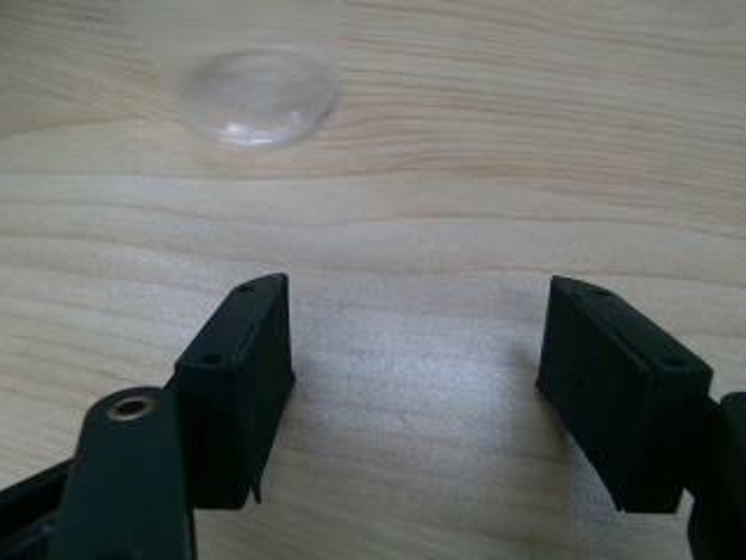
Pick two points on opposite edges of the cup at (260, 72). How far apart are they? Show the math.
Actual size ≈ 5.6 cm
Edge pixels: (159, 72), (336, 72)
Size in the image = 336 − 159 = 177 px
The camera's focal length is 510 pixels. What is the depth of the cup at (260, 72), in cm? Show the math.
Depth = focal length × actual size / size in the image = 510 × 5.6 / 177 = 16.1 cm
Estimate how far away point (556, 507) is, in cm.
9.6
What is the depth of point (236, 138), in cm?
14.5
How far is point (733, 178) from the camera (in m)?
0.139
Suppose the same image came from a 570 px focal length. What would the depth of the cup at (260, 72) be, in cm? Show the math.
Depth = focal length × actual size / size in the image = 570 × 5.6 / 177 = 18.0 cm
